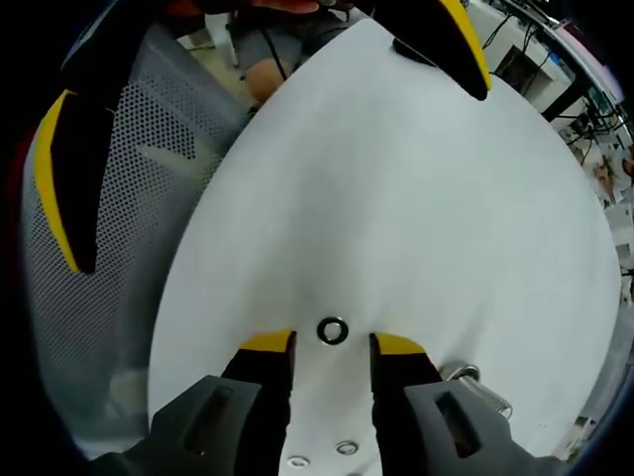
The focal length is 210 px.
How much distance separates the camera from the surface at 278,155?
14.3 centimetres
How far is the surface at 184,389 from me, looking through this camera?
11.9 centimetres
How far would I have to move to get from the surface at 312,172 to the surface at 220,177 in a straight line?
7.2 centimetres
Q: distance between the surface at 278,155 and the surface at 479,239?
16.6 centimetres
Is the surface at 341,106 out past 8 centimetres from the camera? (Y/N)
Y
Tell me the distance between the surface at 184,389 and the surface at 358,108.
28.4 centimetres
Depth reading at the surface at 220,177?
14.3 centimetres
